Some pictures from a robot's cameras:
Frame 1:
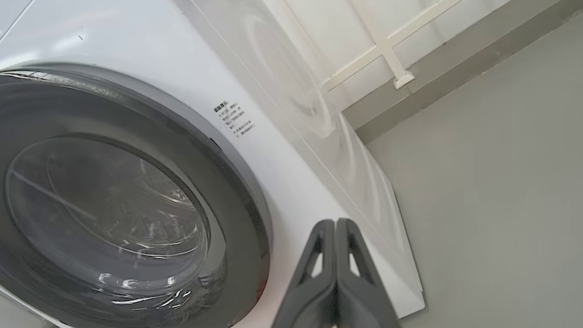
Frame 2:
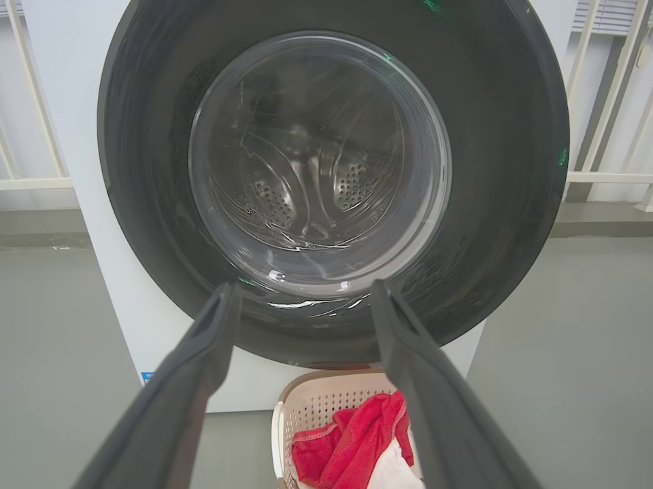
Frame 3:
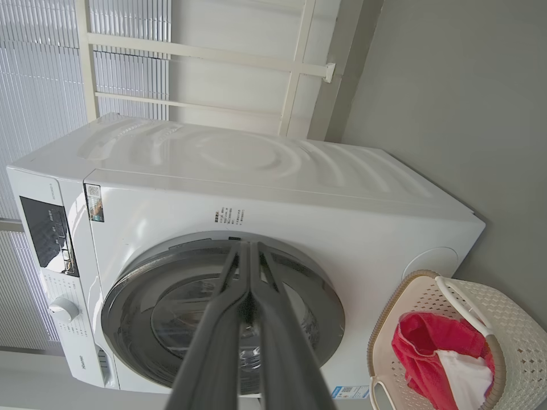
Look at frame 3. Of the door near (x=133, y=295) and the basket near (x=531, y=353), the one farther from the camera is the door.
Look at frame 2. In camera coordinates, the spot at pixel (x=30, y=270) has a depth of 96.5 centimeters.
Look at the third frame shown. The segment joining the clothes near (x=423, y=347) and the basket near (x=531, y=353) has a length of 14.1 centimeters.
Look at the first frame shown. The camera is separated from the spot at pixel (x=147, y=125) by 41.5 centimeters.
